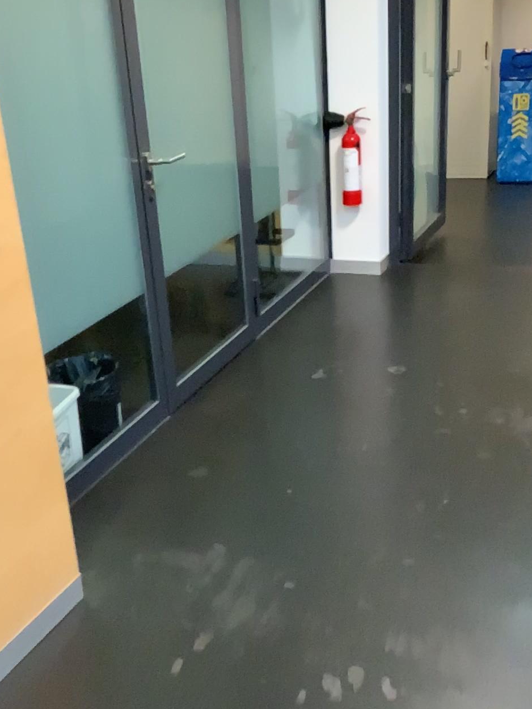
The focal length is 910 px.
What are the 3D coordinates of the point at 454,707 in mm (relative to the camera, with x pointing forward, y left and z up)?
(2029, -424, -796)

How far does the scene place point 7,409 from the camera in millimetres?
2163

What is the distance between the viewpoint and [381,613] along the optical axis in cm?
237

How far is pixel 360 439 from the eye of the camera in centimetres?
333

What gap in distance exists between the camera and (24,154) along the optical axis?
2.72m

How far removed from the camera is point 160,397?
3.54 metres

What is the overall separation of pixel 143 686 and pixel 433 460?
1391 millimetres

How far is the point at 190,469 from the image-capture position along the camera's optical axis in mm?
3192

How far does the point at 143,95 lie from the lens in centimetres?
329

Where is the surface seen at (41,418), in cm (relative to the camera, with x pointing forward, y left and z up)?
(231, 57, -16)

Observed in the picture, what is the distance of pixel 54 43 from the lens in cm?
283

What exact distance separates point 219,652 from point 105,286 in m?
1.43

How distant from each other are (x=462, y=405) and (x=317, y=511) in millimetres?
960

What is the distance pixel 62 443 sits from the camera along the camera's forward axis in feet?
10.3

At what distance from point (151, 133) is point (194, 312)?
96 cm

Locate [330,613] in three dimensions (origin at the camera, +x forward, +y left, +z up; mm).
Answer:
(2383, -171, -686)

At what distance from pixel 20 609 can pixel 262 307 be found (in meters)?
2.56
